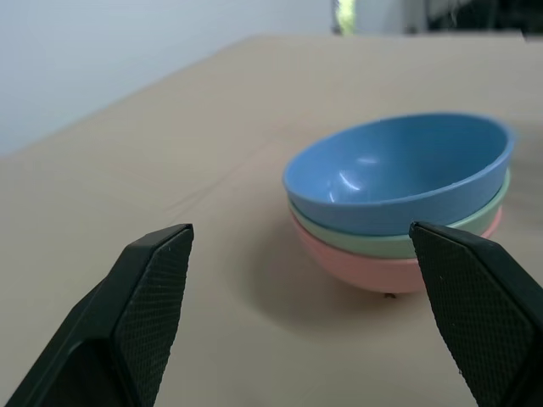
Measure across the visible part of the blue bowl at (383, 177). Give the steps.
Physical size ≈ 12.2 cm
Edges: (288, 195), (510, 155)
Size in the image = √((510 - 288)² + (195 - 155)²) = 226 px
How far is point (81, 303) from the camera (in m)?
0.062
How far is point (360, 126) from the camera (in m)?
0.265
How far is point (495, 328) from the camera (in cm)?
6.5
